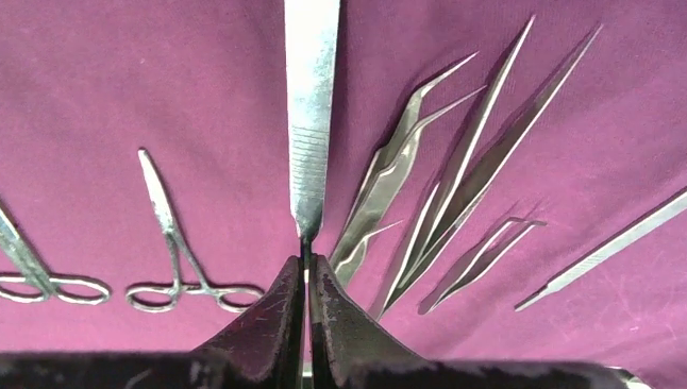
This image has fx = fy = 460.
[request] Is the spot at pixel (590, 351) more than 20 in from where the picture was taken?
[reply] No
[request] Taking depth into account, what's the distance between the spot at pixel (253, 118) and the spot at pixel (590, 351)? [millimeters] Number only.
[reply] 319
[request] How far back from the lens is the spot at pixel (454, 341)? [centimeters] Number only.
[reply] 30
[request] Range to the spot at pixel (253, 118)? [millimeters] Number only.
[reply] 121
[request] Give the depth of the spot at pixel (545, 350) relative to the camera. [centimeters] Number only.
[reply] 32
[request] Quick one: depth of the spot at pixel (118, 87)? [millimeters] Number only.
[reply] 109
